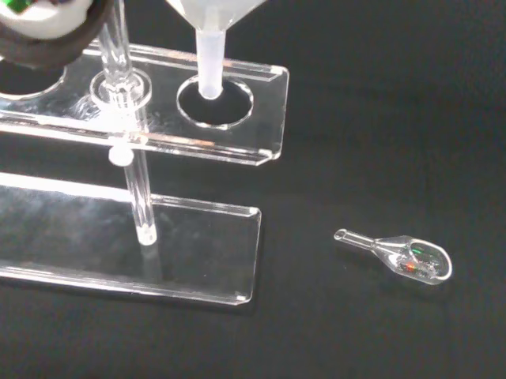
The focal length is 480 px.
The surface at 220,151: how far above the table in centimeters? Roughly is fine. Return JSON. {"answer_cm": 18}
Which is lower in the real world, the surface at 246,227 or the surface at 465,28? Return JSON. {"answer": "surface at 246,227"}
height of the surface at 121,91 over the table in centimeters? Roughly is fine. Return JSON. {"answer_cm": 19}
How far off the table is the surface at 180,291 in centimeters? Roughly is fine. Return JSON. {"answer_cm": 0}
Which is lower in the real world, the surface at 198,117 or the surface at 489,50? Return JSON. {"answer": "surface at 489,50"}
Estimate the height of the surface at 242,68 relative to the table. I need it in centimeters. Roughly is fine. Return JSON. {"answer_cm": 19}
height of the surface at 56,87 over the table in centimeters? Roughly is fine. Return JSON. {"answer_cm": 18}
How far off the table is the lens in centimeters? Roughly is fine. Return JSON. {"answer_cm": 40}
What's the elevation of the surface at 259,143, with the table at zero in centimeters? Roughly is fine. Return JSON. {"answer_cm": 19}
